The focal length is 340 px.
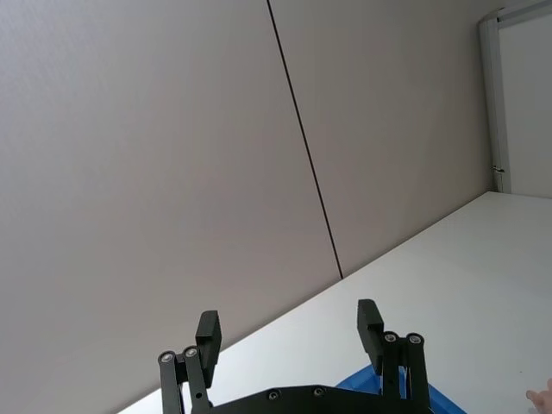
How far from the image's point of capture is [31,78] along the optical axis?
0.365 meters

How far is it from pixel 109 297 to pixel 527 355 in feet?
1.630

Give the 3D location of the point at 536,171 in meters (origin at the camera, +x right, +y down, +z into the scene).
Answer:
(0.507, -0.060, 0.660)

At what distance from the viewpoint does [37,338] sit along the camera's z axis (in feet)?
1.327

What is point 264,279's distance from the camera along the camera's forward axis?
0.541 metres

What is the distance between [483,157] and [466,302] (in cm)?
40.4

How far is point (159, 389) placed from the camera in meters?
0.460

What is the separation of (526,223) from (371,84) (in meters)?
0.373

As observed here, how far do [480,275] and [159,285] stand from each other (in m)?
0.465

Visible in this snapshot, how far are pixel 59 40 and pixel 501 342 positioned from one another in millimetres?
606

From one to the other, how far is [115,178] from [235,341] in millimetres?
305

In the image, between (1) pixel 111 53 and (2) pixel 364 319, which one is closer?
(2) pixel 364 319

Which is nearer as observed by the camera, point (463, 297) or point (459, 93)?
point (463, 297)

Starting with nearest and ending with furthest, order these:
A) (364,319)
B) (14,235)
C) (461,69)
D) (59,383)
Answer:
(364,319) → (14,235) → (59,383) → (461,69)

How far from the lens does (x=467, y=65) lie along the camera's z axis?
65.8cm

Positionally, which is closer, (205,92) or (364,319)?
(364,319)

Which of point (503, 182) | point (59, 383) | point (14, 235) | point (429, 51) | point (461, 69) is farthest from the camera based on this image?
point (503, 182)

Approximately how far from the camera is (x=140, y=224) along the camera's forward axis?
1.445ft

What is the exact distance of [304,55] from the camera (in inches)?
20.03

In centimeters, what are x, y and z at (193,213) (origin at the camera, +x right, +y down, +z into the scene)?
(-11.6, 1.6, 47.1)

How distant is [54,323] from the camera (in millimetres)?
411

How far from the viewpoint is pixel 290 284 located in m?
0.566

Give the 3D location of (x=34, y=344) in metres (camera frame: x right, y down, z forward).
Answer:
(-0.292, 0.171, 0.403)
